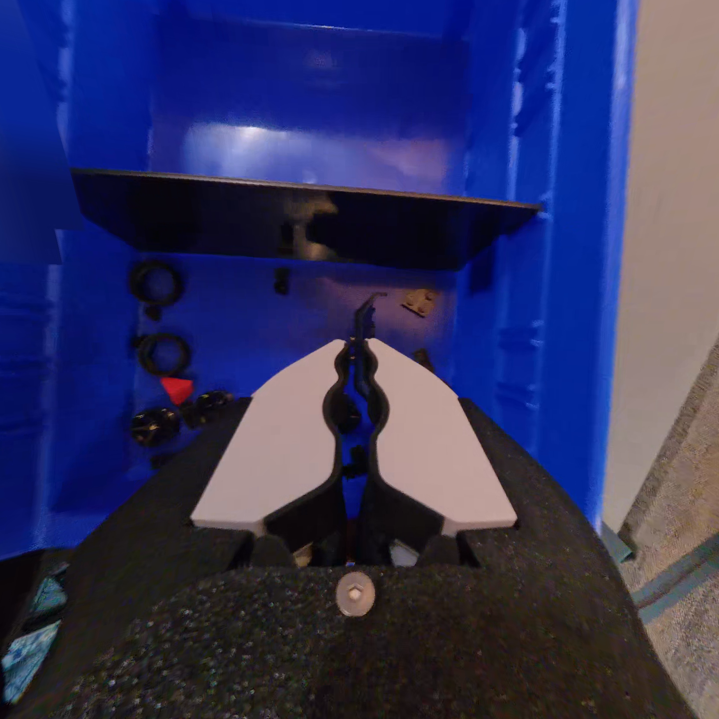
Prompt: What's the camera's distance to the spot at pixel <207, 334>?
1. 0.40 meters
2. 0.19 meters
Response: 2. 0.19 meters

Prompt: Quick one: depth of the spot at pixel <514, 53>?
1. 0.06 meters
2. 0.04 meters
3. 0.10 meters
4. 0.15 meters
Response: 4. 0.15 meters

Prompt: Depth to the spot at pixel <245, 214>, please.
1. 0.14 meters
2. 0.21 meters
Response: 1. 0.14 meters

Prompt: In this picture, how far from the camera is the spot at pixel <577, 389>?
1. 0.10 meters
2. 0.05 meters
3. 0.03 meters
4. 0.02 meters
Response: 1. 0.10 meters

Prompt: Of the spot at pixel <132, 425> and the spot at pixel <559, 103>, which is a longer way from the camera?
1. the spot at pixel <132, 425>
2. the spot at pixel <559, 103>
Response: 1. the spot at pixel <132, 425>

